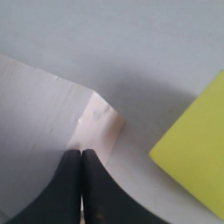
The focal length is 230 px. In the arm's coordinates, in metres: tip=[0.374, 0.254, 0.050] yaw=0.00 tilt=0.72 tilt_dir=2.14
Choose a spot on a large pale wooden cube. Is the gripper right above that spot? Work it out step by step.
Large pale wooden cube: at (26, 140)
Going straight down, the gripper lands at: (117, 164)
Error right in the picture ≈ -0.030 m
Error up in the picture ≈ 0.014 m
Picture right, in the arm's axes = (cos(yaw), sin(yaw)) = (cos(0.00), sin(0.00)) = (1.000, 0.000)
Picture up, in the arm's axes = (-sin(yaw), cos(yaw)) = (0.000, 1.000)
Move = error right * picture right + error up * picture up = -0.030 * (1.000, 0.000) + 0.014 * (0.000, 1.000) = (-0.030, 0.014) m
Goal = tip + move = (0.374, 0.254) + (-0.030, 0.014) = (0.344, 0.268) m
Distance to move = sqrt((-0.030)^2 + 0.014^2) = 0.033 m
Lined up (within 0.02 m)? 0.033 >= 0.02, so no
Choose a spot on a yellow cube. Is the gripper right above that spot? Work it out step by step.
Yellow cube: at (198, 145)
Going straight down, the gripper lands at: (117, 164)
Error right in the picture ≈ 0.056 m
Error up in the picture ≈ 0.012 m
Picture right, in the arm's axes = (cos(yaw), sin(yaw)) = (cos(0.00), sin(0.00)) = (1.000, 0.000)
Picture up, in the arm's axes = (-sin(yaw), cos(yaw)) = (0.000, 1.000)
Move = error right * picture right + error up * picture up = 0.056 * (1.000, 0.000) + 0.012 * (0.000, 1.000) = (0.056, 0.012) m
Goal = tip + move = (0.374, 0.254) + (0.056, 0.012) = (0.430, 0.266) m
Distance to move = sqrt(0.056^2 + 0.012^2) = 0.057 m
Lined up (within 0.02 m)? 0.057 >= 0.02, so no
